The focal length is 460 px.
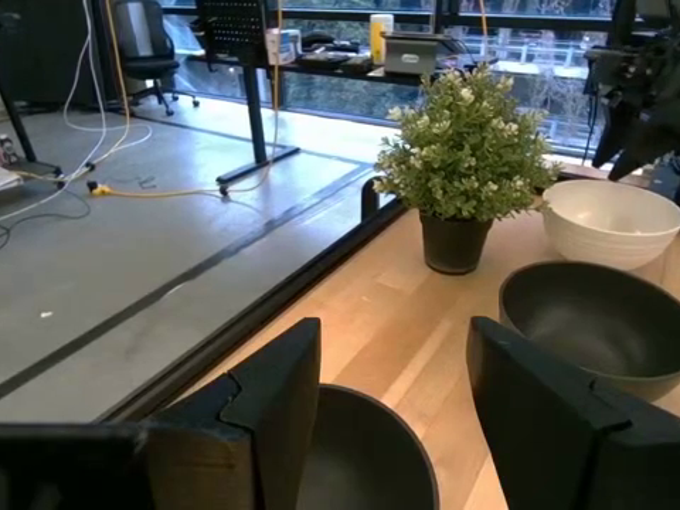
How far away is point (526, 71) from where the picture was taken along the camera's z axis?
3.075 m

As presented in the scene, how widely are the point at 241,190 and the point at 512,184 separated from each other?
260.2 cm

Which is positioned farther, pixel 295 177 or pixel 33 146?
pixel 33 146

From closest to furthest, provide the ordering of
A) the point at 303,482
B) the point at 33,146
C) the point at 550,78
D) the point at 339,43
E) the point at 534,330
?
the point at 303,482 → the point at 534,330 → the point at 339,43 → the point at 550,78 → the point at 33,146

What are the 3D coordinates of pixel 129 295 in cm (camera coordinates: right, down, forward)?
(-90.9, 17.5, 200.5)

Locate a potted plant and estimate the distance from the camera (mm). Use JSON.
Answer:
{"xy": [461, 156], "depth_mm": 437}

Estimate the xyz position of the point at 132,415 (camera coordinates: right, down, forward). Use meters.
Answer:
(-0.169, 0.131, 0.377)

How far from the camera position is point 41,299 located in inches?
78.78

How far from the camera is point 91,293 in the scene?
202.7cm

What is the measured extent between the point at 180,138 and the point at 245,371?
4052mm

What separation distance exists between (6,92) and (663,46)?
11.936 feet

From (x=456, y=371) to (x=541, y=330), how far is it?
9.3cm

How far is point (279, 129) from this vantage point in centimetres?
383.3

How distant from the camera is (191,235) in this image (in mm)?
2427

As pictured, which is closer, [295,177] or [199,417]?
[199,417]

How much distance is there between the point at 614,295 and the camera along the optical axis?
0.416 m

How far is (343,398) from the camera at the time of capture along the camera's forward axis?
1.007ft

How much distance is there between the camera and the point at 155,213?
266.6 cm

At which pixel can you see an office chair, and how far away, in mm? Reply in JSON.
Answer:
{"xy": [153, 41], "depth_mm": 4093}
